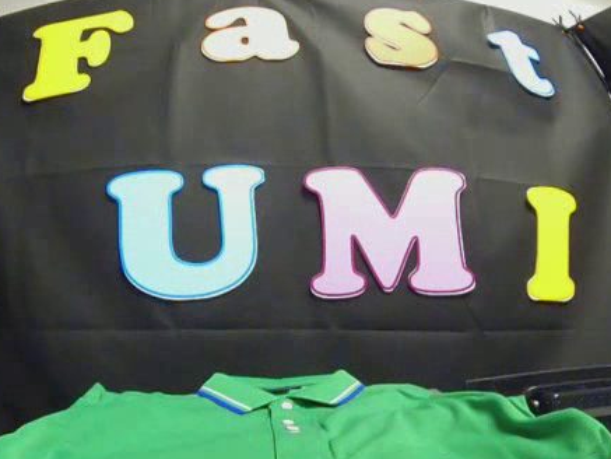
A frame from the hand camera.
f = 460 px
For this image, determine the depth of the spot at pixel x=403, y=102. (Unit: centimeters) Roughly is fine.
104 centimeters.

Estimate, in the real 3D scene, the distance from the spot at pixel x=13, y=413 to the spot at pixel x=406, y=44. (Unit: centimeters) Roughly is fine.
138 centimeters.

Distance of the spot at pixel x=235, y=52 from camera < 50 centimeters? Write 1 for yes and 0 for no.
0

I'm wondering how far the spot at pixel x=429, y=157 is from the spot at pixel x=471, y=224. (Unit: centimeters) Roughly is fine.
19 centimeters.

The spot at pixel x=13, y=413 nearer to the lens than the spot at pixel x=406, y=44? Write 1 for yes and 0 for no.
1

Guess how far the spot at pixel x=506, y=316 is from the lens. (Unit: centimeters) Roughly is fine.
93 centimeters.

